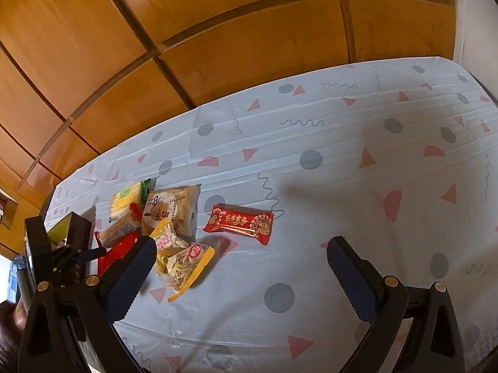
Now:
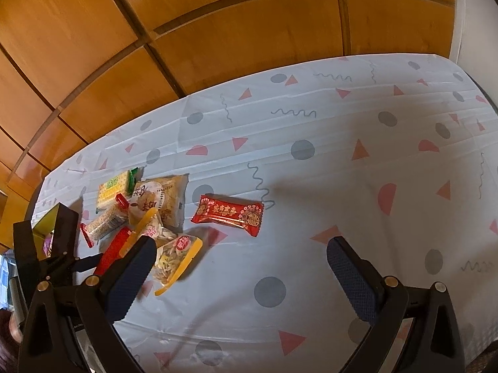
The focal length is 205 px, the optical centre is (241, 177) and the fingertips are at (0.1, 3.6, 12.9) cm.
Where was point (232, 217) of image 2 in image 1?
[243, 227]
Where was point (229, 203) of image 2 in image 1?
[240, 213]
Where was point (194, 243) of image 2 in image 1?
[206, 252]
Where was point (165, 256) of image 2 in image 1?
[178, 264]
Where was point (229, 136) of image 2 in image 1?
[239, 147]
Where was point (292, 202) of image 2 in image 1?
[301, 211]
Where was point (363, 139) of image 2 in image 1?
[370, 147]
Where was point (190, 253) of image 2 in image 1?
[202, 261]
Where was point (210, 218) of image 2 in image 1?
[222, 227]
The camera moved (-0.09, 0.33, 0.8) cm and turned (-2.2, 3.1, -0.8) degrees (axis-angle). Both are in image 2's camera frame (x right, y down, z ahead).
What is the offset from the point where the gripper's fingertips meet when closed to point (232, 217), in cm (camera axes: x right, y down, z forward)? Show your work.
Match in image 1: (243, 227)
Lens distortion: small
With the camera's turn undone = (243, 227) rotated by (2.2, -3.1, 0.8) degrees = (231, 219)
Shift in y = 219 - 217 = 2 px, too small to triangulate
Depth: about 21.2 cm
Right of the camera = (x - centre x) * depth / focal length = (232 - 241) * 21.2 / 205 = -0.9 cm
Down from the camera = (y - centre y) * depth / focal length = (217 - 177) * 21.2 / 205 = 4.1 cm
From the fingertips = (right, down, depth) - fingertips = (-0.9, 4.1, 21.2) - (0.1, 3.6, 12.9) = (-1.0, 0.5, 8.3) cm
Would closing now pinch that exact spot? no
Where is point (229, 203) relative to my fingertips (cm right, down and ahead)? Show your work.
Match in image 1: (240, 213)
Lens distortion: small
With the camera's turn undone = (240, 213) rotated by (2.2, -3.1, 0.8) degrees = (228, 205)
Shift in y = 205 - 203 = 2 px, too small to triangulate
Depth: about 22.0 cm
Right of the camera = (x - centre x) * depth / focal length = (229 - 241) * 22.0 / 205 = -1.3 cm
Down from the camera = (y - centre y) * depth / focal length = (203 - 177) * 22.0 / 205 = 2.8 cm
From the fingertips = (right, down, depth) - fingertips = (-1.3, 2.8, 22.0) - (0.1, 3.6, 12.9) = (-1.4, -0.8, 9.1) cm
Would closing now pinch that exact spot? no
